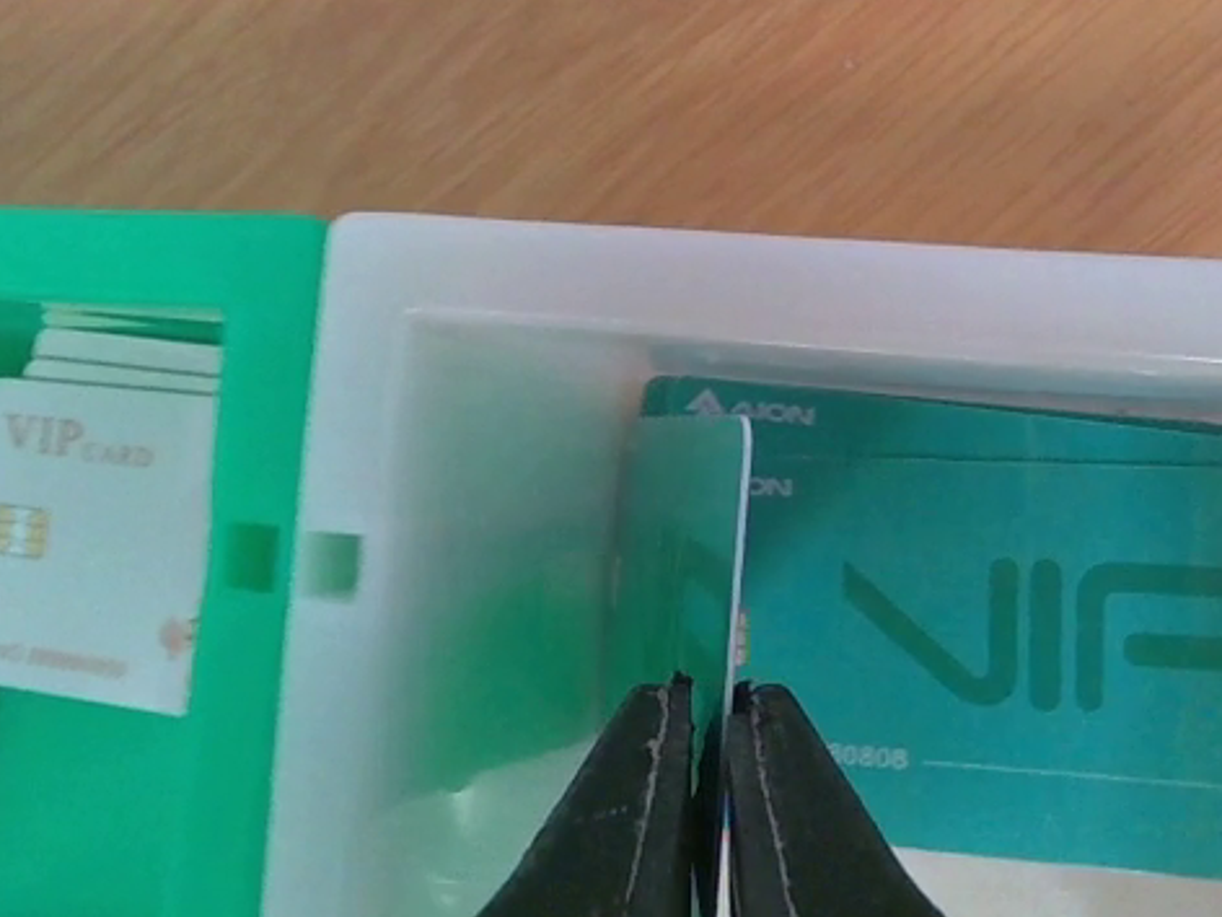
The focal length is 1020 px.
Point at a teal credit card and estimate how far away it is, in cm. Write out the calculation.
Pixel: (1016, 607)
Opposite edges: (936, 847), (976, 409)
Apparent size = sqrt((976 - 936)^2 + (847 - 409)^2) = 440 px
Actual size: about 6.0 cm
Depth = focal length * actual size / apparent size = 1020 * 6.0 / 440 = 13.9 cm
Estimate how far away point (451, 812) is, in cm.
11.2
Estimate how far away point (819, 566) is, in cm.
14.2
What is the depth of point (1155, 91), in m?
0.161
